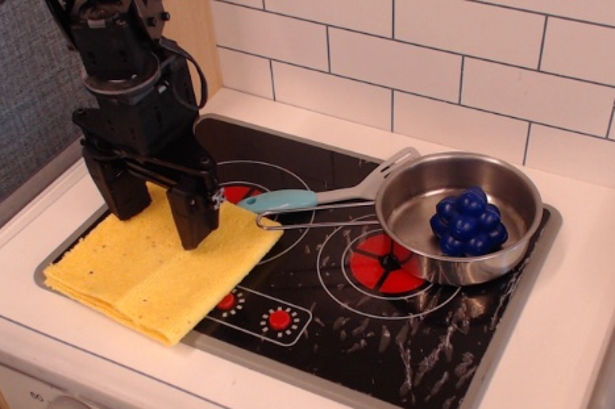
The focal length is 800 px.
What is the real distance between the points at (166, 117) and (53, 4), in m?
0.084
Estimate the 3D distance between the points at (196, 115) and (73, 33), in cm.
8.4
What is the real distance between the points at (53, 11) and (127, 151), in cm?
8.6
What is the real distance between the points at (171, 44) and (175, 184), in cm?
7.7
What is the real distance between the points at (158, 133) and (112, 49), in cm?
5.7
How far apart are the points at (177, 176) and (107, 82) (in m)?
0.067
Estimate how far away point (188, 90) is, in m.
0.451
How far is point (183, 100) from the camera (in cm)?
45.1
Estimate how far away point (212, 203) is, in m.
0.450
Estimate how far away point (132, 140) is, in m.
0.438
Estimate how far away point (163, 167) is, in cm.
46.2
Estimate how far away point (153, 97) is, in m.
0.428
